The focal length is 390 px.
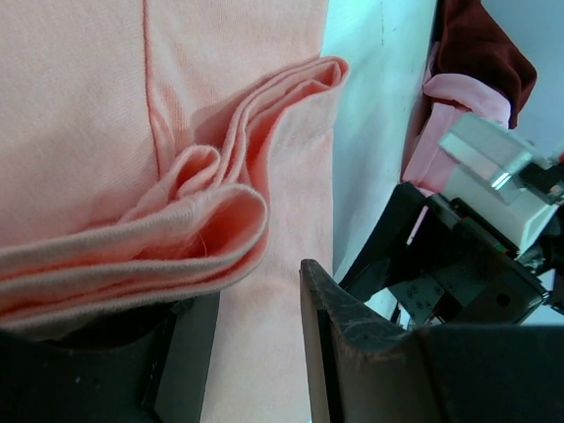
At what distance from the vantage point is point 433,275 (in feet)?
0.862

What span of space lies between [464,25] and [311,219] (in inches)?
16.93

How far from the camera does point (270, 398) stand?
8.02 inches

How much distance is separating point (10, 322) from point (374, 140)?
0.310 meters

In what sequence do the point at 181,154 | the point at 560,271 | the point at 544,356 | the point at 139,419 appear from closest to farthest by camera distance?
the point at 544,356 < the point at 139,419 < the point at 181,154 < the point at 560,271

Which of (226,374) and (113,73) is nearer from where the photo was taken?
(113,73)

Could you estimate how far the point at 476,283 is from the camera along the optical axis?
9.08 inches

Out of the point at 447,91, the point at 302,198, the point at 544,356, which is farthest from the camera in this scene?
the point at 447,91

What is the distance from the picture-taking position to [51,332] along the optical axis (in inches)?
2.95

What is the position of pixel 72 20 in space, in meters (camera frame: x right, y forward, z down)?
(-0.044, 0.080, -0.040)

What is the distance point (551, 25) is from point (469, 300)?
476 millimetres

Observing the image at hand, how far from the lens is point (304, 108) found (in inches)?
6.23

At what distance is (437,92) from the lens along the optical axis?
45.9cm

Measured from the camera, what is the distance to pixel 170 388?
84 mm

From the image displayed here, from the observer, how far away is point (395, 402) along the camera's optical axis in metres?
0.045

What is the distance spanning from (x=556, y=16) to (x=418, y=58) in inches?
9.59

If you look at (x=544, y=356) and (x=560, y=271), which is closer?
(x=544, y=356)

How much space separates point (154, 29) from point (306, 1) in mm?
86

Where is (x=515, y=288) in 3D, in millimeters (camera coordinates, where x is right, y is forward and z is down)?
(121, 201, 40)

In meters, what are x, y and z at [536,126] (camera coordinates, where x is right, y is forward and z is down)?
(0.391, 0.600, -0.130)

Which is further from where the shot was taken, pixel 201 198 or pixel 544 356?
pixel 201 198

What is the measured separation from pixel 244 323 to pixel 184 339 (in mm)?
78

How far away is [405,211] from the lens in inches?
9.93
